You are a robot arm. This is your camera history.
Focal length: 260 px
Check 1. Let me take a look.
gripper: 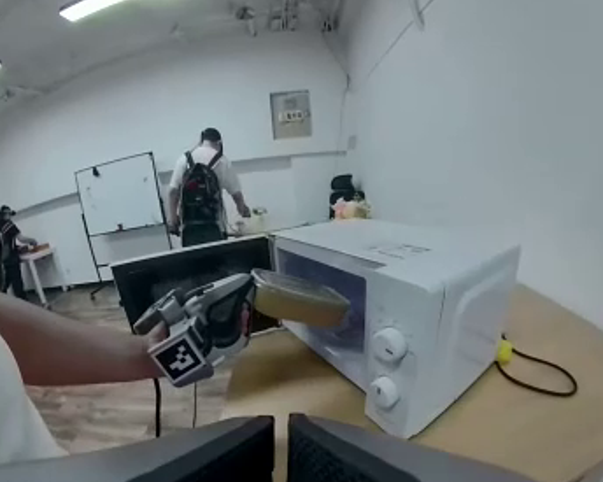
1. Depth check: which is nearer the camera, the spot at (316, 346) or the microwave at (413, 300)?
The microwave at (413, 300), by the look of it.
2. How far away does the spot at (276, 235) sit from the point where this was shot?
Roughly 0.590m from the viewpoint.
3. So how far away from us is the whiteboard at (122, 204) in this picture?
2.886m or so.
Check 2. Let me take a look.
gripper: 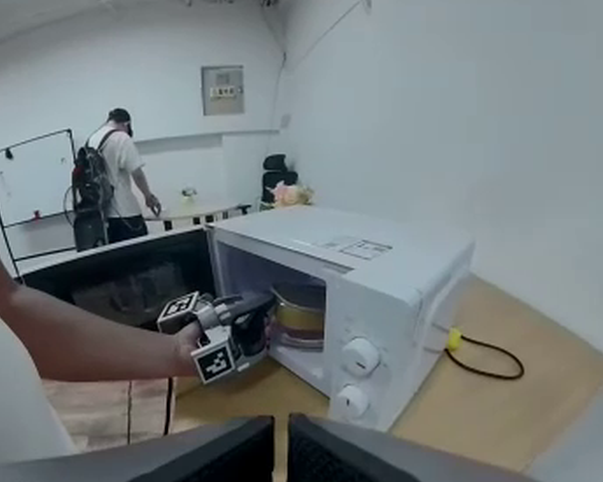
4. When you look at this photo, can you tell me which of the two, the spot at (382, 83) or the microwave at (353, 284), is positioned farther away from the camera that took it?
That would be the spot at (382, 83).
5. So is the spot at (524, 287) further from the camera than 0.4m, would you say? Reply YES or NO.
YES
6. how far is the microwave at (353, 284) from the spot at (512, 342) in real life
Straight line: 0.555m.
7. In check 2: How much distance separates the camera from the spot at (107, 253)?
About 0.403m.
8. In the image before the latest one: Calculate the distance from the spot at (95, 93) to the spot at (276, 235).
3.814m or so.
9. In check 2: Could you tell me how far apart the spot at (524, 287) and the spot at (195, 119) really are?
My estimate is 3.075m.
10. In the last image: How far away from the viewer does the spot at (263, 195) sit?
Somewhere near 3.082m.
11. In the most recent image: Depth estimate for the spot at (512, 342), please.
It's 0.520m away.
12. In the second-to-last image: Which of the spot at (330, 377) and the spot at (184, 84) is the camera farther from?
The spot at (184, 84) is further away.
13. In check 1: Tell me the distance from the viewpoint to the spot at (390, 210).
Somewhere near 2.228m.
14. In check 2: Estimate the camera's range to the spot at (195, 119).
Roughly 2.693m from the viewpoint.
